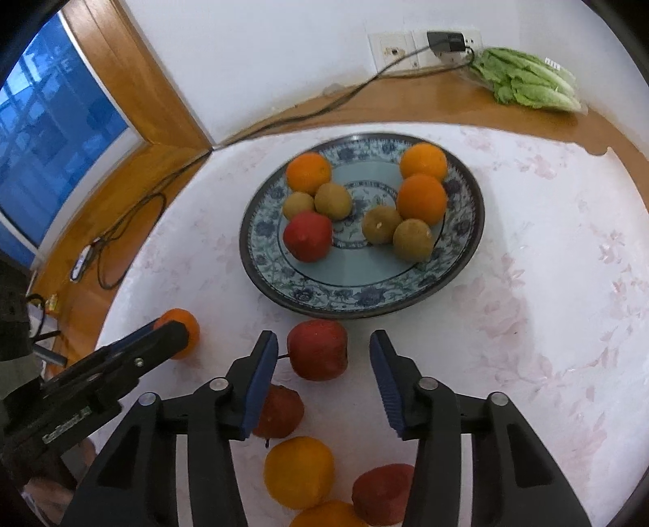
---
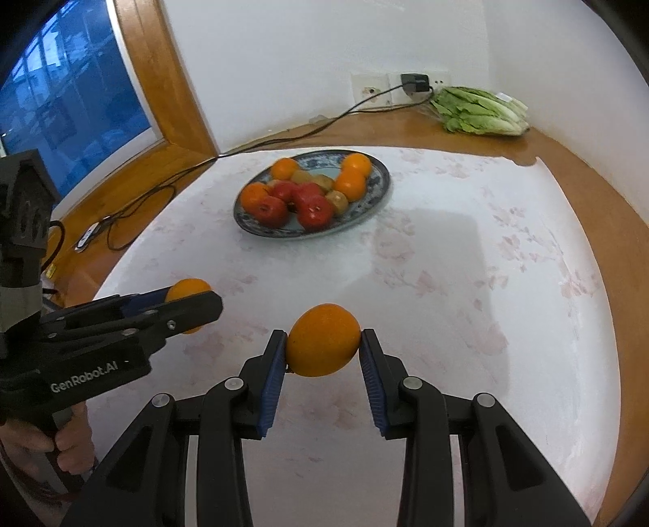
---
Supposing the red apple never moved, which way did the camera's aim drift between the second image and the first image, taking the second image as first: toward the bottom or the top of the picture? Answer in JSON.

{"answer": "the top"}

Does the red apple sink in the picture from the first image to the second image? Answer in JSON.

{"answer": "no"}

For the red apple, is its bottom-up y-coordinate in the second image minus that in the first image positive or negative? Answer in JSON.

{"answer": "positive"}

